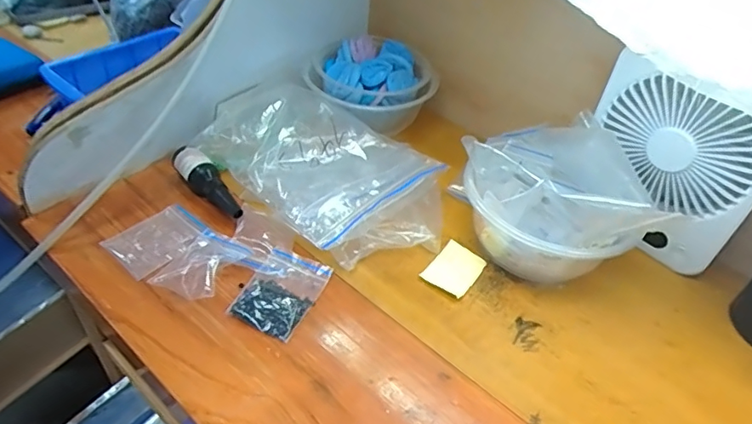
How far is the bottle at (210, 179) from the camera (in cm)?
43.0
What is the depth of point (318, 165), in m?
0.410
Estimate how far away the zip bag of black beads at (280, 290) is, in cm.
37.1
